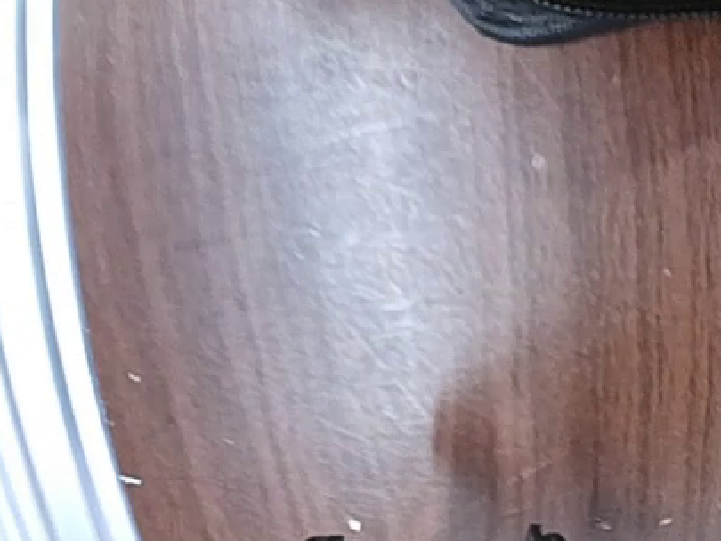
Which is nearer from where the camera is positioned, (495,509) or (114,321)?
(495,509)

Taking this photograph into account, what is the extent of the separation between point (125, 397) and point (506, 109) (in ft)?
0.39

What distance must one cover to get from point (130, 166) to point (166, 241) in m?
0.02

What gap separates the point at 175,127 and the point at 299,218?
38mm

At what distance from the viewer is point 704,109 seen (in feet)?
0.30

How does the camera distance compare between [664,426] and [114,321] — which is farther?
[114,321]

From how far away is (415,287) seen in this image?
116 mm

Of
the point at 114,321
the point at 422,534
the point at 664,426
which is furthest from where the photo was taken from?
the point at 114,321

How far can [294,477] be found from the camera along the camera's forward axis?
13.4 cm

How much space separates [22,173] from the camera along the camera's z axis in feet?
0.51

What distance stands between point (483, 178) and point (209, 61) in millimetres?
66

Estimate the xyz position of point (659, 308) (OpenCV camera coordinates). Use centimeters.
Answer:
(5.4, 0.7, 9.9)

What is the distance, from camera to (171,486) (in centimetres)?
15.0

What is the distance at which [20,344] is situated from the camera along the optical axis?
166mm

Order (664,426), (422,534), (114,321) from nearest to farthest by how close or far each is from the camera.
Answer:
(664,426) → (422,534) → (114,321)

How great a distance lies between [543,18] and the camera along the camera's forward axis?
0.10 m

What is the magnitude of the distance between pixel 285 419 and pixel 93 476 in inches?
2.99

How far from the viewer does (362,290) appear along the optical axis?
0.12 metres

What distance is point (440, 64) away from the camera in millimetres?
107

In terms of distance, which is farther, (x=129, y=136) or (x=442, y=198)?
(x=129, y=136)

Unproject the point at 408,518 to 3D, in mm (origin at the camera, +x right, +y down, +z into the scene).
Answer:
(10, 55, 125)

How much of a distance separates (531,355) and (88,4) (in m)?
0.14

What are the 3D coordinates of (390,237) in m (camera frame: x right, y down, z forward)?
(0.006, -0.006, 0.116)
